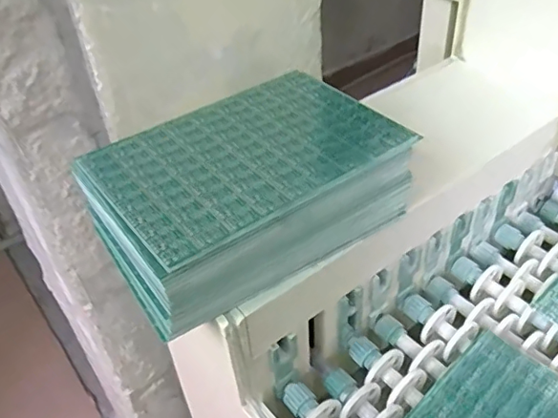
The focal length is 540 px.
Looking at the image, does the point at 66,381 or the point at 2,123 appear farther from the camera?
the point at 66,381

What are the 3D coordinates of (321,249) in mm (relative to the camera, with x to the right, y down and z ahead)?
(30, 29, 386)

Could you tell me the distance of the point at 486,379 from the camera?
410 millimetres

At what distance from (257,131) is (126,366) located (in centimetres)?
66.8

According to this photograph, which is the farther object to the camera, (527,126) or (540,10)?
(540,10)

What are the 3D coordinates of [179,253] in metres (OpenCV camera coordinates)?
(-0.057, 0.025, 0.309)

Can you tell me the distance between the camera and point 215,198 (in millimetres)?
345

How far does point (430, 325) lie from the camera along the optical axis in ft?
1.53

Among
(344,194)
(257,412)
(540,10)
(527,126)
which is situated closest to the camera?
(344,194)

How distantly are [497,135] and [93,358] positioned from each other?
3.056ft

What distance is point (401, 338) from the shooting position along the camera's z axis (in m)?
0.47

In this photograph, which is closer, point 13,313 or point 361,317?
point 361,317

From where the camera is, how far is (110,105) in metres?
0.65

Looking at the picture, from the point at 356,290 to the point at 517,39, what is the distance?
355 millimetres

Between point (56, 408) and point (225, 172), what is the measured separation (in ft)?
4.57

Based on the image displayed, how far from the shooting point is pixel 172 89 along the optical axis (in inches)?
27.54

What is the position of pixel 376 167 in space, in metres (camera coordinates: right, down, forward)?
(0.067, -0.029, 0.373)

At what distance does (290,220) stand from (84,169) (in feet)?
0.49

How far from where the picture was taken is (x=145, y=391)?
3.212 feet

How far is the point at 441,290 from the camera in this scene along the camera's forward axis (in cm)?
50.3

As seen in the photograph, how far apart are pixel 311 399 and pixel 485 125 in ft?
0.98

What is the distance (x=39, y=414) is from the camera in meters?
1.49

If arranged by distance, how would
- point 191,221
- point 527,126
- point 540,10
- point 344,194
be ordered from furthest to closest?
point 540,10
point 527,126
point 344,194
point 191,221
